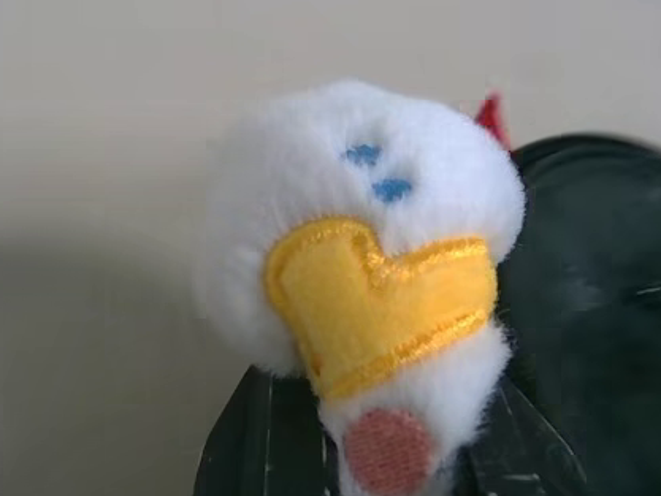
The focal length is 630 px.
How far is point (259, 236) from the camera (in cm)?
6.8
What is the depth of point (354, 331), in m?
0.063
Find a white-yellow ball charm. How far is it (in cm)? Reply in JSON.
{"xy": [357, 240], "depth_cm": 6.4}
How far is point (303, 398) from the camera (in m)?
0.071
